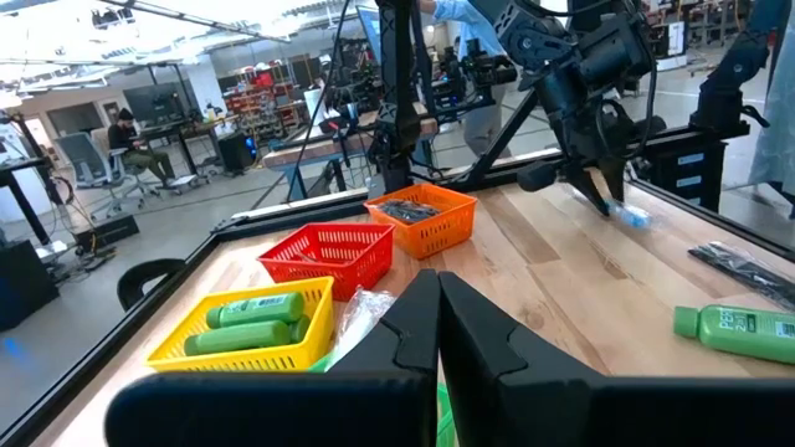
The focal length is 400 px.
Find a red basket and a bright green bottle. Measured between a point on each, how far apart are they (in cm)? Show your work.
Red basket: pixel (316, 242), depth: about 58.6 cm
Bright green bottle: pixel (266, 334), depth: about 36.1 cm
Offset across the image: about 7.4 cm
Depth offset = 58.6 - 36.1 = 22.5 cm
Distance = sqrt(offset across the image^2 + depth offset^2) = sqrt(7.4^2 + 22.5^2) = 23.7 cm
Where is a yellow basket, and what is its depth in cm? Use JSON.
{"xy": [291, 358], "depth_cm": 33.5}
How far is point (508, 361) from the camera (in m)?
0.061
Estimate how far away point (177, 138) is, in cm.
430.9
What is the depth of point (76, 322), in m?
2.357
